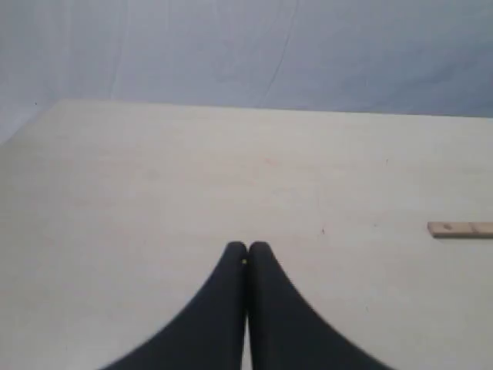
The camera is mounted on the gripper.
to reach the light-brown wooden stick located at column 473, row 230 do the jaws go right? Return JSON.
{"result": true}
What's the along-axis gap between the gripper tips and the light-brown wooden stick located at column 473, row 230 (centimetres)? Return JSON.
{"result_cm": 25.8}
